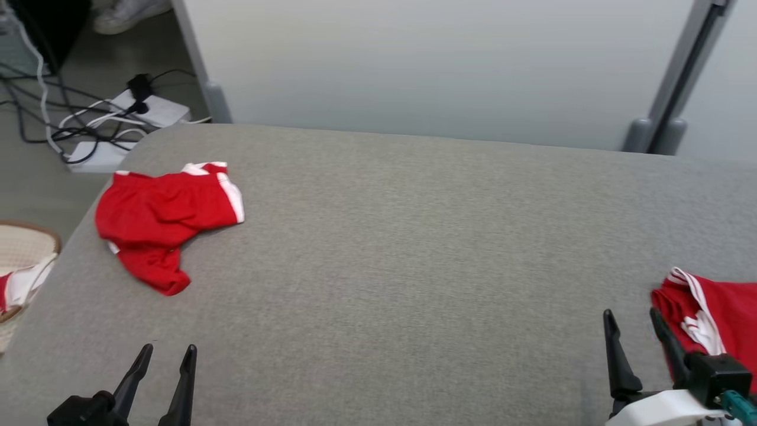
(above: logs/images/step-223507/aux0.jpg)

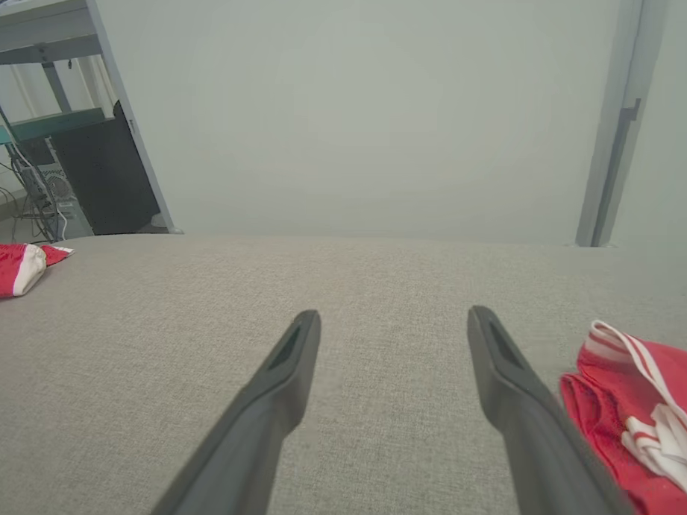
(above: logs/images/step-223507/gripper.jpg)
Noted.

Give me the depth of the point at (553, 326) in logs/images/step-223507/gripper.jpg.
approx. 27.3 centimetres
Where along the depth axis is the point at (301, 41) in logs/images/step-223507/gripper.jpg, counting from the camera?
approx. 69.6 centimetres
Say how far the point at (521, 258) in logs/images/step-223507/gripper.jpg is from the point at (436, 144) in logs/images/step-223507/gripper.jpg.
approx. 37.6 centimetres
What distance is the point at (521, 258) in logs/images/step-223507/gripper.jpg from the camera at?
approx. 38.7 centimetres
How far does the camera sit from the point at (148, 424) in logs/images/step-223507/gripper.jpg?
approx. 24.5 centimetres
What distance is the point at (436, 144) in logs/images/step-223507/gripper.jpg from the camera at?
approx. 69.6 centimetres
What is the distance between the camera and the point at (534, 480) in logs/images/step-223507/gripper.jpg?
approx. 5.8 centimetres
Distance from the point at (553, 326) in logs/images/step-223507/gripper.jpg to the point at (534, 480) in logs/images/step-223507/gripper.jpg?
approx. 25.4 centimetres
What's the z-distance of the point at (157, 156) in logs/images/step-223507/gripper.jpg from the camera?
approx. 91.6 centimetres
